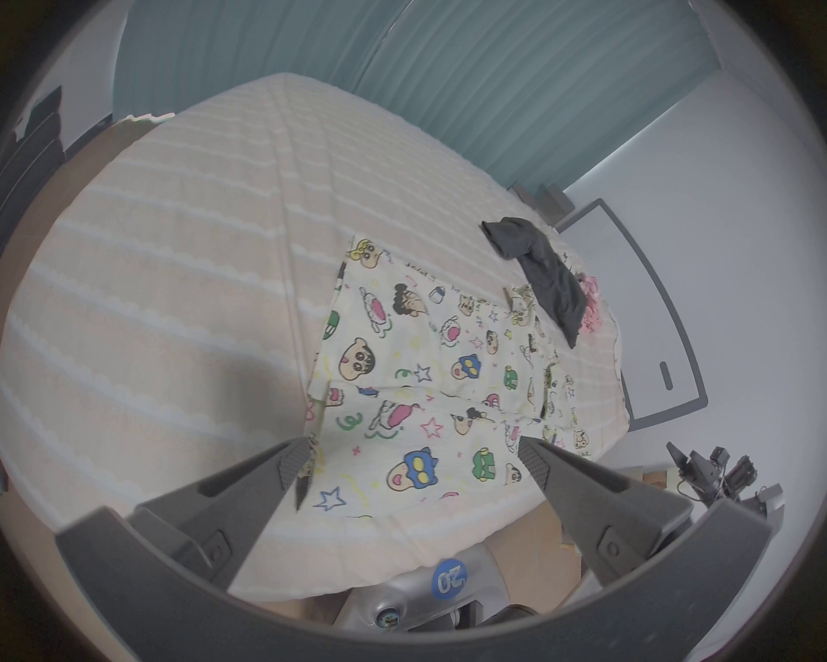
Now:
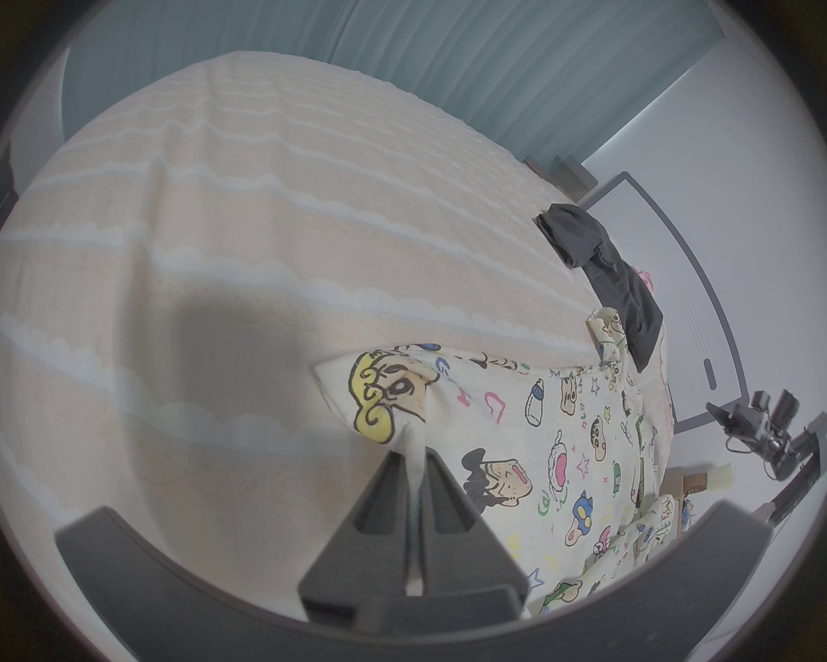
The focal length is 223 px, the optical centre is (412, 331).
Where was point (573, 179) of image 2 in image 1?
[552, 204]
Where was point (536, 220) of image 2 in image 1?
[480, 225]
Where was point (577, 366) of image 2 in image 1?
[479, 298]
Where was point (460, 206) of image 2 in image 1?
[418, 210]
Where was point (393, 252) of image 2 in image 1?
[374, 223]
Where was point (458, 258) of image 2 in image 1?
[406, 231]
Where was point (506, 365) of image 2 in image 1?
[419, 270]
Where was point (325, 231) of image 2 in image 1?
[348, 211]
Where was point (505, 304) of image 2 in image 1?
[428, 254]
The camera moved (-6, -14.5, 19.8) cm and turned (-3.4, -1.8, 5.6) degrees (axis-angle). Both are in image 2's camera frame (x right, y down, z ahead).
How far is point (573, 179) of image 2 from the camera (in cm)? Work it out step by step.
Match in image 1: (552, 204)
Lens distortion: too large to triangulate
Depth by eye: about 113.9 cm
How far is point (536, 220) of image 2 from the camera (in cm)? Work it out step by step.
Match in image 1: (480, 225)
Lens distortion: too large to triangulate
Depth by eye: about 38.6 cm
